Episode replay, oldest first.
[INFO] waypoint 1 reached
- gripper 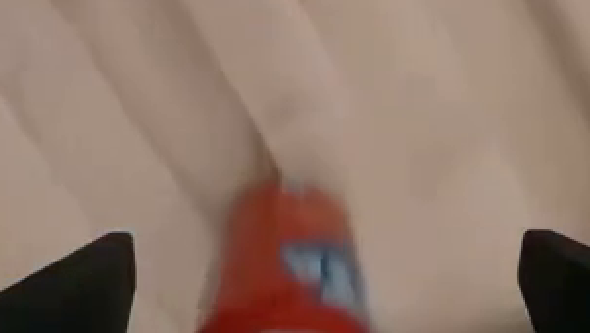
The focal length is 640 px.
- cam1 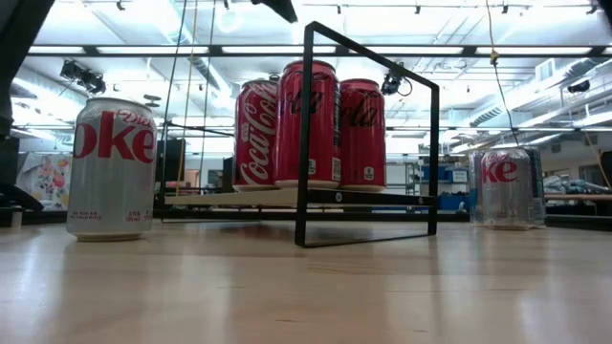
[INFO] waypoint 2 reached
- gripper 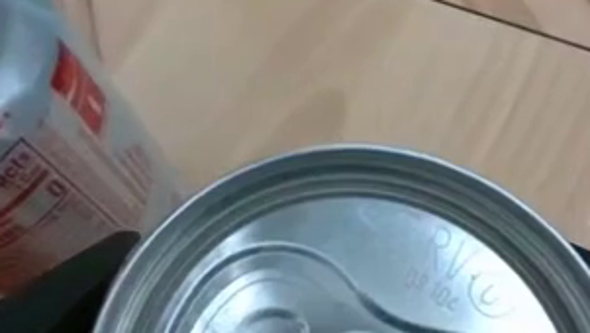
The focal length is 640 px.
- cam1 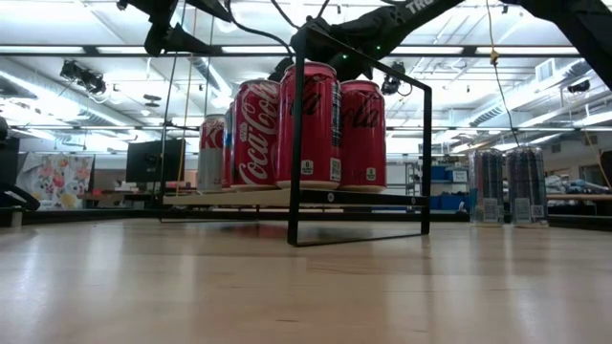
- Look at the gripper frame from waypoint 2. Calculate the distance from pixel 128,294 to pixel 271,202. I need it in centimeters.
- 2.0 centimetres.
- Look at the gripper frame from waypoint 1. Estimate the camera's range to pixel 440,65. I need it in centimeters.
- 28.5 centimetres.
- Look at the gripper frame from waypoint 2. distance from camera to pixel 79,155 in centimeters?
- 13.5 centimetres.
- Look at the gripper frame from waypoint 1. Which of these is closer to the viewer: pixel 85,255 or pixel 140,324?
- Pixel 85,255.
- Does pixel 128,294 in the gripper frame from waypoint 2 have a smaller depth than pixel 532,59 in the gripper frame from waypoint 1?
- Yes.
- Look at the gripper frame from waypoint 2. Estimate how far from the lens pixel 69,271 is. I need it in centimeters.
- 8.6 centimetres.
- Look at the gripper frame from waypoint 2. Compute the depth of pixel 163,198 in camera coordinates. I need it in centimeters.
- 18.6 centimetres.
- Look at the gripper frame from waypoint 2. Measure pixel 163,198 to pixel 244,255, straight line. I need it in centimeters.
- 11.7 centimetres.
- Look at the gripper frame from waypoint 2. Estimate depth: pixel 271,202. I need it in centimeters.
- 7.7 centimetres.
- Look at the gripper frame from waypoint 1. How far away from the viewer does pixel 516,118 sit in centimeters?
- 29.3 centimetres.
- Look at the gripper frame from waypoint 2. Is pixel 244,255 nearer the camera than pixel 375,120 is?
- Yes.
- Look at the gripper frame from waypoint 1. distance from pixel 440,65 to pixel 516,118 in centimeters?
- 4.4 centimetres.
